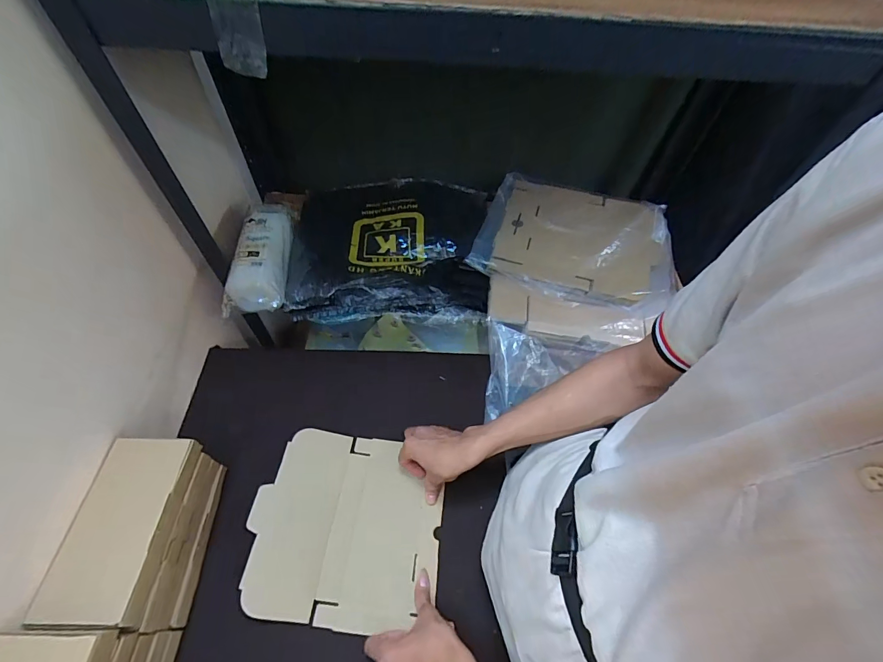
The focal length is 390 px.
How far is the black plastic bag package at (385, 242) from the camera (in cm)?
80.2
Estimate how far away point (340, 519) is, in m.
0.56
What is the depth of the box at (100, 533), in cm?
47.3
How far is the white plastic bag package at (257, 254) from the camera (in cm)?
73.0
